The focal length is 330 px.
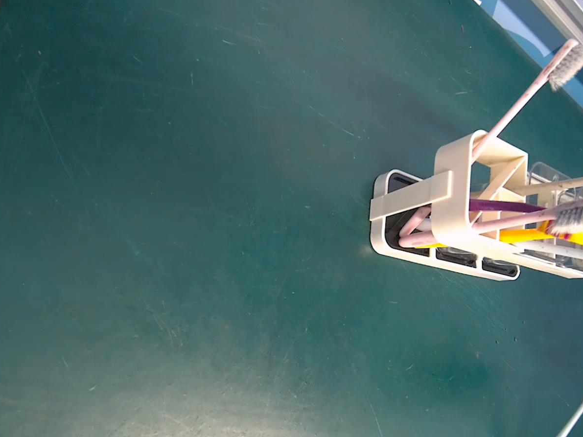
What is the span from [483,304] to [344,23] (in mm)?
338

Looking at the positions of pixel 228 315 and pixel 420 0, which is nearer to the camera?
pixel 228 315

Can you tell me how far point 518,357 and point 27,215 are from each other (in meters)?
0.533

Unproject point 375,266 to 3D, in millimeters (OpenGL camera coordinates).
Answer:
(86, -48, -328)

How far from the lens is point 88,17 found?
25.6 cm

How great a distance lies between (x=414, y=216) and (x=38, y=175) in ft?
0.946

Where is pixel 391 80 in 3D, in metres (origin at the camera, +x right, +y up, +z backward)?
(0.109, 0.136, -0.371)

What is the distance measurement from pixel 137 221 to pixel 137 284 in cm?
4.2

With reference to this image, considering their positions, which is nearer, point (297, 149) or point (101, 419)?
point (101, 419)

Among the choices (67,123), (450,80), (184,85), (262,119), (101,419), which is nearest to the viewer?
(101,419)

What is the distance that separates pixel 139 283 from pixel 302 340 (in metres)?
0.140

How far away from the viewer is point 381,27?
14.79 inches

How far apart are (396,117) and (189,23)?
0.216 metres

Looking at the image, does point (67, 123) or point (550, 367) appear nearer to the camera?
point (67, 123)

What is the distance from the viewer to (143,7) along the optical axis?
0.896 feet

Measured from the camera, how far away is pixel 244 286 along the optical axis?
270 millimetres

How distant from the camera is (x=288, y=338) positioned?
27.8 cm

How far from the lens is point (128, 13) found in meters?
0.268

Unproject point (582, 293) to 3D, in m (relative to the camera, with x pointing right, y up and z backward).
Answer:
(0.463, -0.111, -0.488)

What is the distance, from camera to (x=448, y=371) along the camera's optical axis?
34.9cm

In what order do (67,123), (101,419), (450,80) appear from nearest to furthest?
(101,419) < (67,123) < (450,80)

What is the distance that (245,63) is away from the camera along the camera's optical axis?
11.87 inches

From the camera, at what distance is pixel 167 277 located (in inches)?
9.74
